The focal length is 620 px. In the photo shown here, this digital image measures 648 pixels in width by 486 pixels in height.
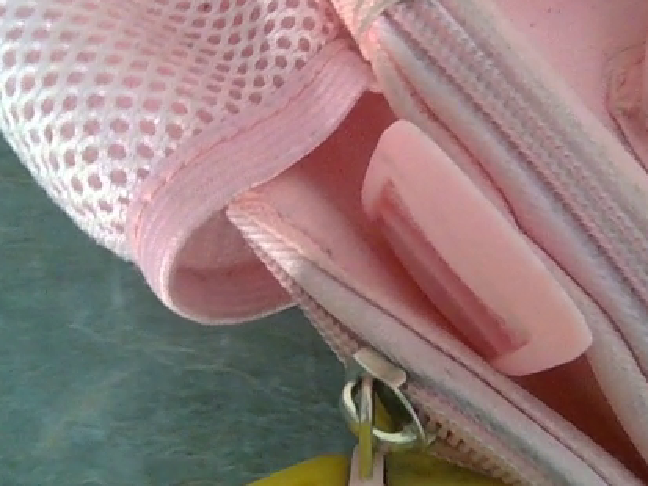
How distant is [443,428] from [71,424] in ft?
0.34

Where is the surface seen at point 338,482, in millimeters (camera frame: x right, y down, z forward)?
(2, 31, 80)

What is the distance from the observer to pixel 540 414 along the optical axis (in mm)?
77

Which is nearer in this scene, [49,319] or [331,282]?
[331,282]

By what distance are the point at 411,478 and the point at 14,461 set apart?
10.8cm

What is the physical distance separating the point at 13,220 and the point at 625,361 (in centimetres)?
14.4

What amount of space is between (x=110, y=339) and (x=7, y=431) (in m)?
0.03

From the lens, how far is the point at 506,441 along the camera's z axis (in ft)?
0.25

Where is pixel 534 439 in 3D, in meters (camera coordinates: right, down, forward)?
(0.026, 0.025, 0.075)

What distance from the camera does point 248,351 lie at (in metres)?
0.16

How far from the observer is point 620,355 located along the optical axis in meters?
0.08

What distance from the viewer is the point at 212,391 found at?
0.16m

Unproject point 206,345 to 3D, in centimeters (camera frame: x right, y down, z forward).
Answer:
(-3.0, 2.6, 16.0)

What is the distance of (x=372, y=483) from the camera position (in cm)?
7.4

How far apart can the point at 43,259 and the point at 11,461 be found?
48mm

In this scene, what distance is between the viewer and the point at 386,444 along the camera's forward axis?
7.8 centimetres

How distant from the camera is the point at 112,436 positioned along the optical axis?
0.494 feet

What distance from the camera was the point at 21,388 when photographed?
15.0 centimetres
